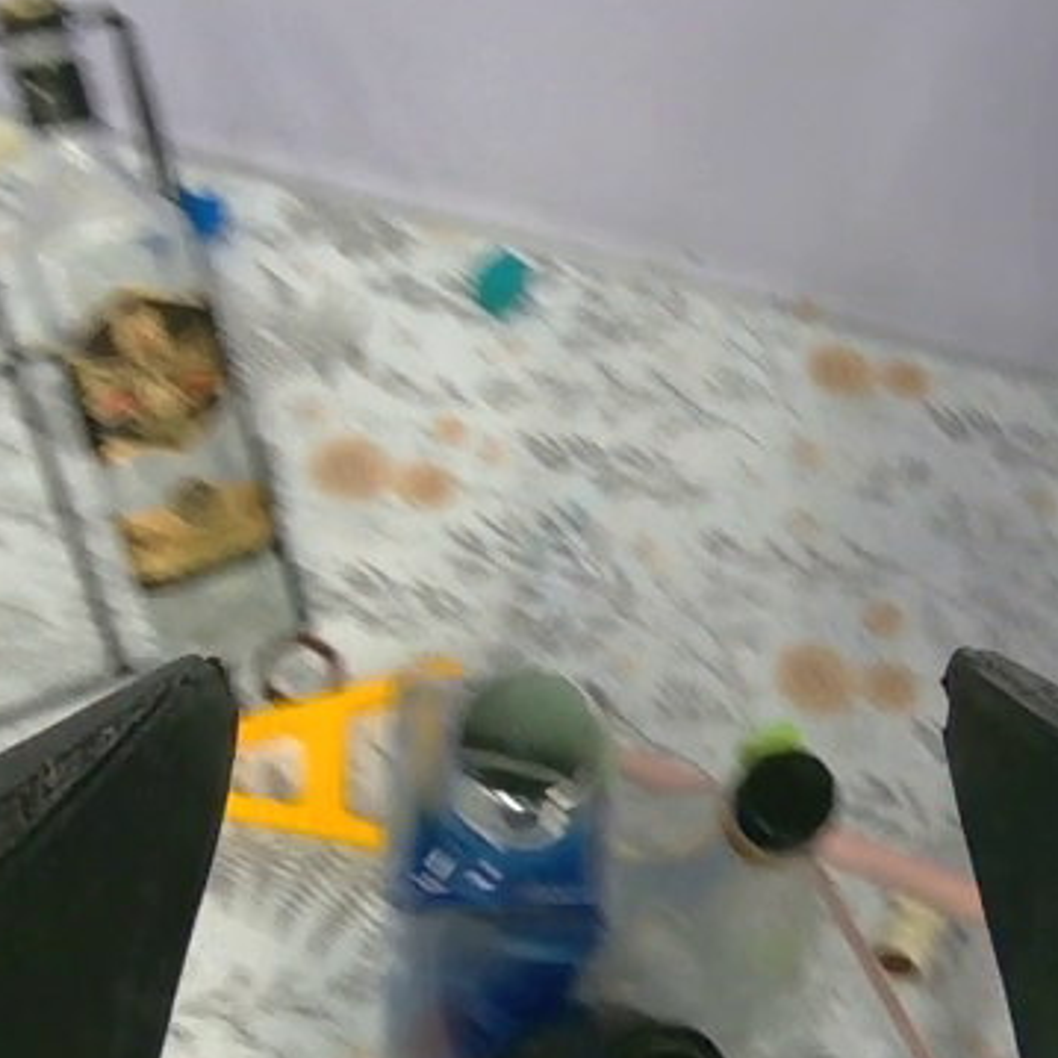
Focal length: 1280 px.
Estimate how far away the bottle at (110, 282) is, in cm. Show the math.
Real span ≈ 6.5 cm
Edge pixels: (39, 306), (199, 253)
Apparent span = sqrt((199 - 39)^2 + (306 - 253)^2) = 169 px
Distance = focal length * real span / apparent span = 1280 * 6.5 / 169 = 49.2 cm
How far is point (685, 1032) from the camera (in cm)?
27.1
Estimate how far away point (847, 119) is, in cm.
66.9
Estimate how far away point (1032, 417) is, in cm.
75.7
